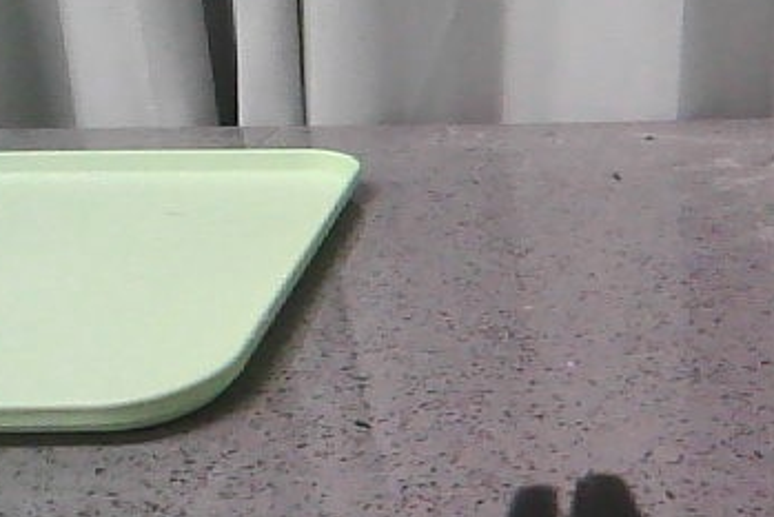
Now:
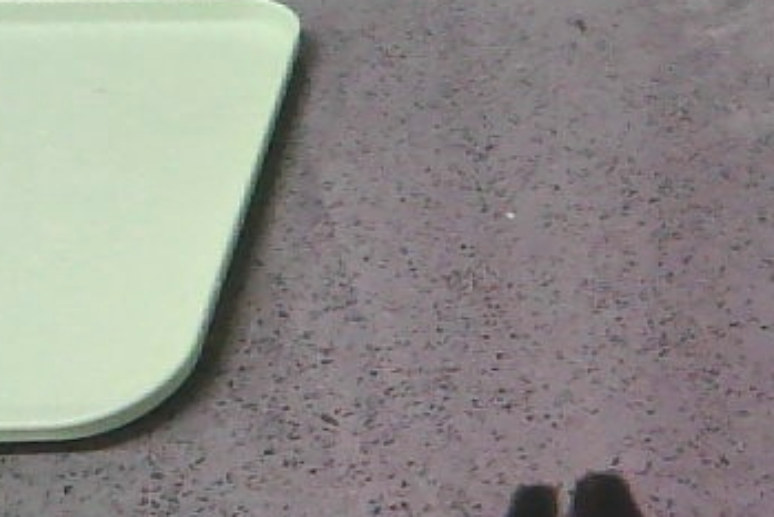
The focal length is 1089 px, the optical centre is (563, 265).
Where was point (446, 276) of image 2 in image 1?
[483, 330]
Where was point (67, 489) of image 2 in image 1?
[99, 470]
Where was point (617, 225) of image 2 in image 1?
[650, 298]
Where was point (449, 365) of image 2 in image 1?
[483, 388]
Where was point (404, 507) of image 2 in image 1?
[433, 484]
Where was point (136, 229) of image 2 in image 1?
[192, 296]
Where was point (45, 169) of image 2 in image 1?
[113, 260]
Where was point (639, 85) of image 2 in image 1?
[671, 212]
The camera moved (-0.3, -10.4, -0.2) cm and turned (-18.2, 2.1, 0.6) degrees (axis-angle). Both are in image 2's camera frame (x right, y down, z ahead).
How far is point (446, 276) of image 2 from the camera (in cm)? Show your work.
Match in image 1: (483, 330)
Lens distortion: small
Corrected for the turn = (483, 330) rotated by (18.2, -2.1, -0.6) degrees = (438, -22)
Parallax in y = -22 - 276 = -298 px
Pixels from centre = -22 - 265 = -287 px
Depth = (focal length × move down - pixels from centre × move ahead) / parallax = (1089 × (-10.4) - (-287) × (-0.2)) / (-298) = (-11325.6 - 57.4) / (-298) = -11383 / (-298) = 38.2 cm
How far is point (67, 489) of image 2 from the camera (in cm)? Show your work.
Match in image 1: (99, 470)
Lens distortion: small
Corrected for the turn = (99, 470) rotated by (18.2, -2.1, -0.6) degrees = (56, 126)
Parallax in y = 126 - 489 = -363 px
Pixels from centre = 126 - 265 = -139 px
Depth = (focal length × move down - pixels from centre × move ahead) / parallax = (1089 × (-10.4) - (-139) × (-0.2)) / (-363) = (-11325.6 - 27.8) / (-363) = -11353.4 / (-363) = 31.3 cm
